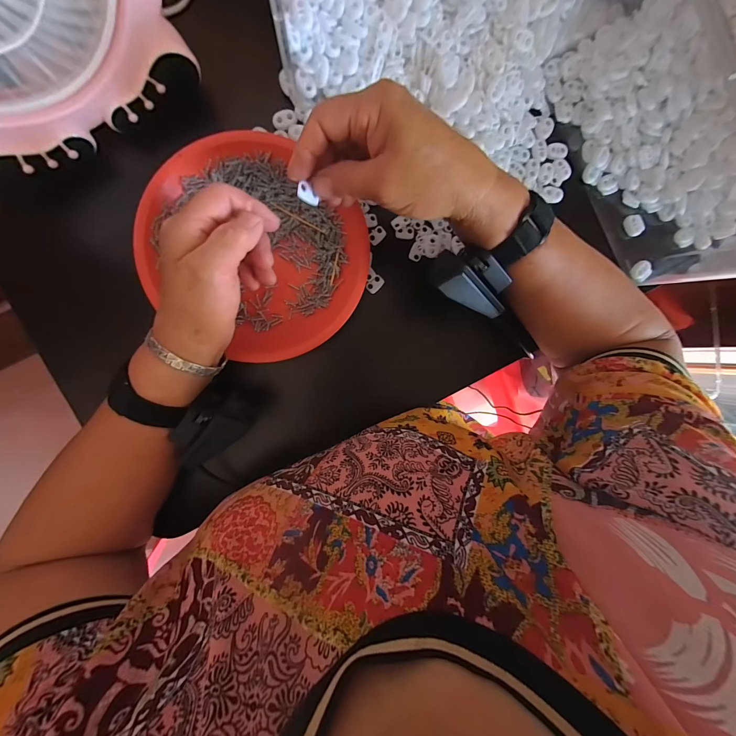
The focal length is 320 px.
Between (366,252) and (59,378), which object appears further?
(59,378)

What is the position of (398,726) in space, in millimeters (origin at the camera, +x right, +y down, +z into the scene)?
(13, 155, 137)

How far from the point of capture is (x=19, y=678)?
6.88 inches

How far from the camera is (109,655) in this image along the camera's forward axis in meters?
0.183

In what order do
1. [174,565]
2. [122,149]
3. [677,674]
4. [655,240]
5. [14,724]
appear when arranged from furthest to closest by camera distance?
[655,240]
[122,149]
[174,565]
[14,724]
[677,674]

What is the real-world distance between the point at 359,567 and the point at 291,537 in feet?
0.164

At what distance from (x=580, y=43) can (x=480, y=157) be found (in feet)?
0.839

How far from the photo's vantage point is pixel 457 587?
0.168 metres

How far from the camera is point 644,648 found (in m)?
0.131

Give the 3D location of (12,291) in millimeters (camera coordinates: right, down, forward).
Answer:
(-339, -73, 301)

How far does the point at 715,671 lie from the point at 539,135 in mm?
409

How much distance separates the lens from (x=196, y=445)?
245 millimetres

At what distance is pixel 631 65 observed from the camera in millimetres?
304

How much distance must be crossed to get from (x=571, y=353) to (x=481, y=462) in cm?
14.6

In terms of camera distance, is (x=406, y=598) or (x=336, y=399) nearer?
(x=406, y=598)

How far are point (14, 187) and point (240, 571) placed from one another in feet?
1.206

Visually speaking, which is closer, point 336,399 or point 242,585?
point 242,585

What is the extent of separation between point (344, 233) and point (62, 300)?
327mm

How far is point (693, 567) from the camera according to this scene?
140 millimetres

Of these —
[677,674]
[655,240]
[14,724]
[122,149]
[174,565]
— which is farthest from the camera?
[655,240]

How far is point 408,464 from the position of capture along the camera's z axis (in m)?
0.231

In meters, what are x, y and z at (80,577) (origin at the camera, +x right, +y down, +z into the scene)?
(-0.218, 0.158, 0.239)

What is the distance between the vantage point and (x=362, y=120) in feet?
0.631
